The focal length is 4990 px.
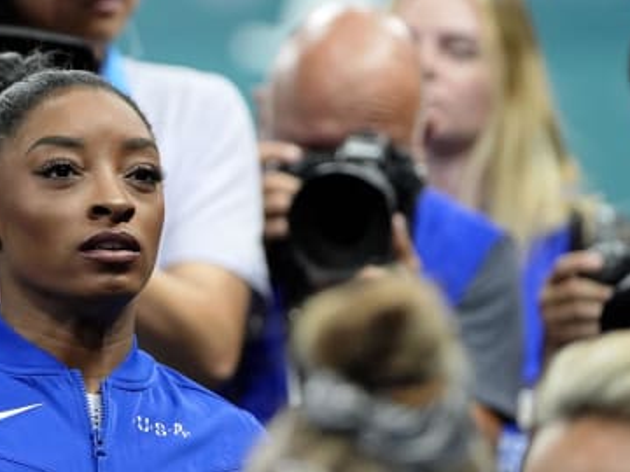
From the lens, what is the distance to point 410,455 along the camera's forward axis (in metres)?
3.86

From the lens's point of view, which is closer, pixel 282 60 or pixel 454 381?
pixel 454 381

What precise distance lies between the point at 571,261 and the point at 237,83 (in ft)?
13.5

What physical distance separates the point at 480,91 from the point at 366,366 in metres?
5.11

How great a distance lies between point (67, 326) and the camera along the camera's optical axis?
18.7 ft

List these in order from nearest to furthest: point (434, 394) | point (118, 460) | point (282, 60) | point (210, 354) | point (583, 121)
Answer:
point (434, 394) < point (118, 460) < point (210, 354) < point (282, 60) < point (583, 121)

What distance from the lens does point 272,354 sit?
7277 millimetres

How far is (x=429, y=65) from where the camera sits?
9142mm

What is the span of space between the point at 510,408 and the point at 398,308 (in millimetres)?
3475

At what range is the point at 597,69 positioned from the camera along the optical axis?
11.4 meters

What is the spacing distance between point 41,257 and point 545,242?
311 centimetres

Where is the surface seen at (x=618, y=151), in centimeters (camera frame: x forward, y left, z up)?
(1132, -69, 19)

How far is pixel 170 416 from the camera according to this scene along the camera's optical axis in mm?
5694

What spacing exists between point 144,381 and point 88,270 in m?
0.17

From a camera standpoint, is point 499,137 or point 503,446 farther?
point 499,137

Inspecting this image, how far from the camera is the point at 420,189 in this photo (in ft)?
24.5

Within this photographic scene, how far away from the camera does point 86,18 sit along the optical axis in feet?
23.5

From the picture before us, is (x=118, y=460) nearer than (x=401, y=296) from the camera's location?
No

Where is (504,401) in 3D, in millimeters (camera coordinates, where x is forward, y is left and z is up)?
(7509, -286, -249)

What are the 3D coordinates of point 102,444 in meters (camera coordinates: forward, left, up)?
(5.51, 0.24, -0.23)

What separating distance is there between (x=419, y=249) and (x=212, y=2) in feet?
11.5

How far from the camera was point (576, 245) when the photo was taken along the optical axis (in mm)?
8588

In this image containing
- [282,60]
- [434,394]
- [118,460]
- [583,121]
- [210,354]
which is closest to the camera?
[434,394]
